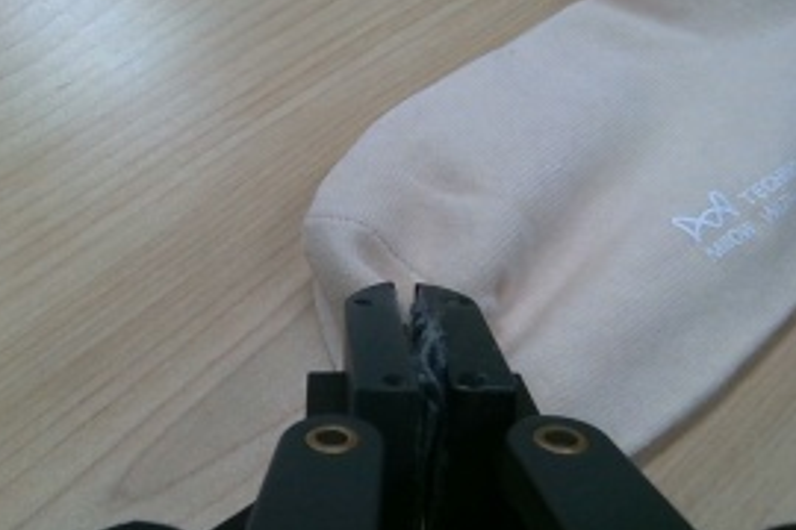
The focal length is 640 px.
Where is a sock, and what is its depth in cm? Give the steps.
Pixel: (635, 181)
Opposite edges: (526, 37), (786, 318)
Span in pixels = √((786 - 526)² + (318 - 37)²) = 383 px
Physical span ≈ 8.4 cm
Distance = focal length · physical span / span in pixels = 640 · 8.4 / 383 = 14.0 cm
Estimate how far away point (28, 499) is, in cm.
10.5
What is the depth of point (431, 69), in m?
0.15
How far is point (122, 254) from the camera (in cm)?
12.8
